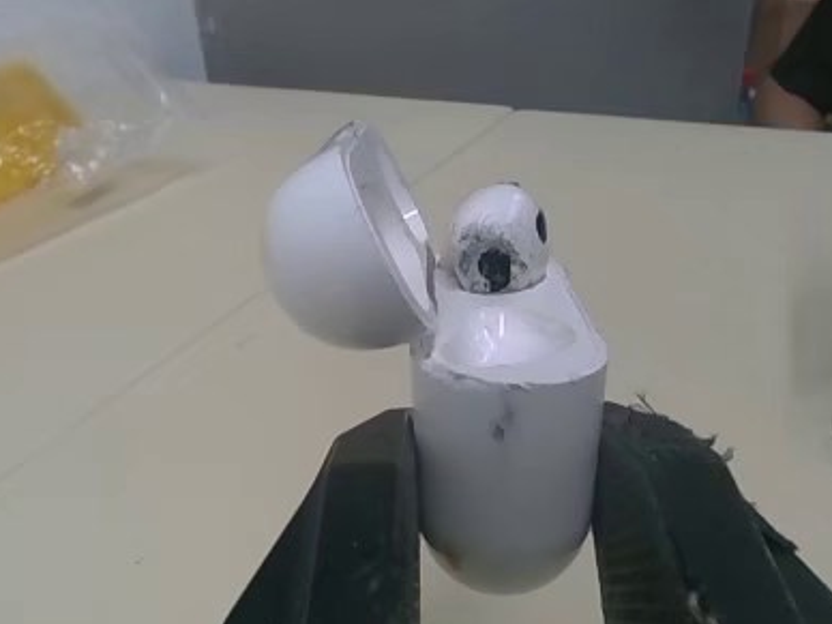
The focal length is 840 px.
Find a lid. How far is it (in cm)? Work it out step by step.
Location: (346, 243)
Opposite edges: (304, 167), (392, 344)
Size in the image = √((392 - 304)² + (344 - 167)²) = 198 px
Real size ≈ 2.0 cm
Distance = focal length × real size / size in the image = 840 × 2.0 / 198 = 8.5 cm
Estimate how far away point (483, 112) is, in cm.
64.6
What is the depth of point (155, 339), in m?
0.346
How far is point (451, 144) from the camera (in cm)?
55.4
